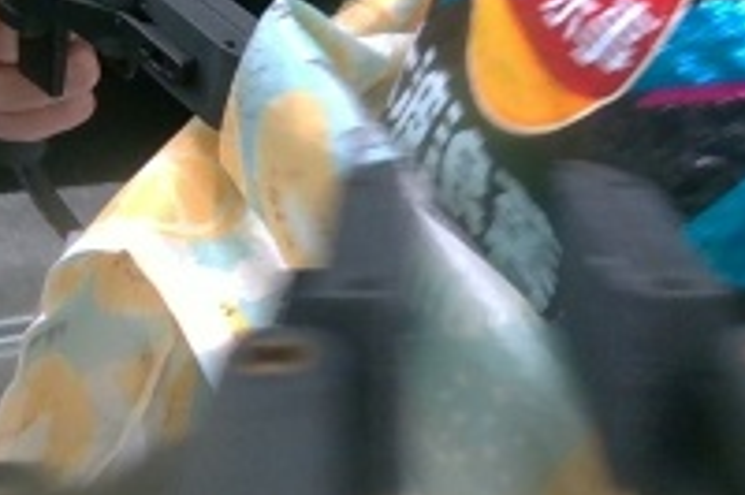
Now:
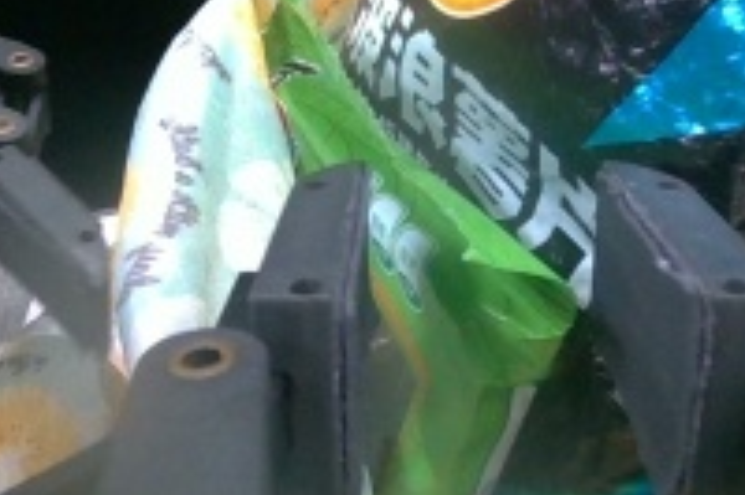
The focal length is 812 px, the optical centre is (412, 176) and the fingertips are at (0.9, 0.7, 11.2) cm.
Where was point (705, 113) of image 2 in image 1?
[734, 267]
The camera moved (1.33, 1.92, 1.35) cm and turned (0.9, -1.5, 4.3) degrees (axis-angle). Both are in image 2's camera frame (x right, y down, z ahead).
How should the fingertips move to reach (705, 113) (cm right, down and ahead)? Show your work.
Match in image 1: (734, 267)
Lens distortion: small
Corrected for the turn = (734, 267) rotated by (-0.9, 1.5, -4.3) degrees = (766, 255)
Parallax in y = 255 − 113 = 142 px
Pixels from centre = 255 − 176 = 79 px
Depth = (focal length × move down − pixels from centre × move ahead) / parallax = (812 × 1.92 − 79 × 1.35) / 142 = (1559.04 − 106.65) / 142 = 1452.39 / 142 = 10.2 cm
Right of the camera = (x − centre x) × depth / focal length = (705 − 412) × 10.2 / 812 = 3.7 cm
Down from the camera = (y − centre y) × depth / focal length = (113 − 176) × 10.2 / 812 = -0.8 cm
Offset = (right, down, depth) − fingertips = (3.7, -0.8, 10.2) − (0.9, 0.7, 11.2) = (2.8, -1.5, -1.0) cm
Between the fingers? maybe
